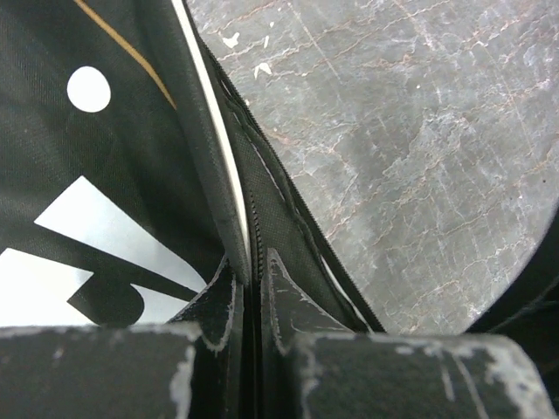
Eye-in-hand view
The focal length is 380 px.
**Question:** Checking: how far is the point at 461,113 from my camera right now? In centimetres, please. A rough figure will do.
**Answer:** Maybe 30 centimetres.

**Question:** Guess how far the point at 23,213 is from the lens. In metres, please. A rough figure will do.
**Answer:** The depth is 0.17 metres.

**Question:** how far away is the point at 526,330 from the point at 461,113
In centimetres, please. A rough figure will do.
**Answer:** The distance is about 20 centimetres.

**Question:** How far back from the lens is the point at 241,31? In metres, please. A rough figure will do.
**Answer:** 0.23 metres from the camera.

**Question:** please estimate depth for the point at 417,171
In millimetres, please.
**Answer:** About 272 millimetres from the camera.

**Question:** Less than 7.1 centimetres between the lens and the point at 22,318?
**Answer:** No

